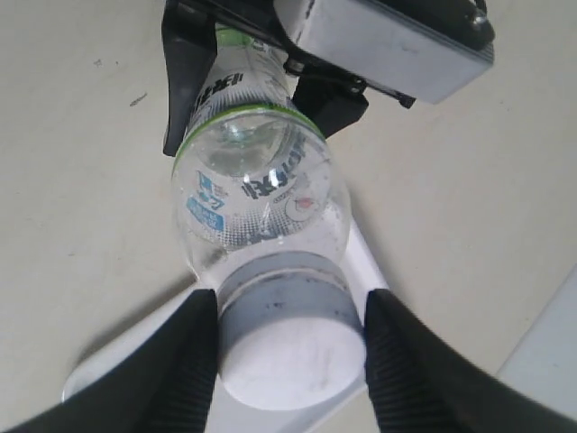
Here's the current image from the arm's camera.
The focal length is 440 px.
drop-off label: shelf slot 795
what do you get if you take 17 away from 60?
60 minus 17 is 43.

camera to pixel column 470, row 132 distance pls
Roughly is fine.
about 43 cm

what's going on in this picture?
a clear plastic bottle is held by a black and grey gripper at the top, with a pale grey-white round piece between two dark fingers at the bottom, above a beige surface.

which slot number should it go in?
slot 795

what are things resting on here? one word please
table

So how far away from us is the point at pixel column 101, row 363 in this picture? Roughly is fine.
about 33 cm

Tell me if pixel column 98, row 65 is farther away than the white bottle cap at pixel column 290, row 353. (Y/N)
Y

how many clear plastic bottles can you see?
there's just one.

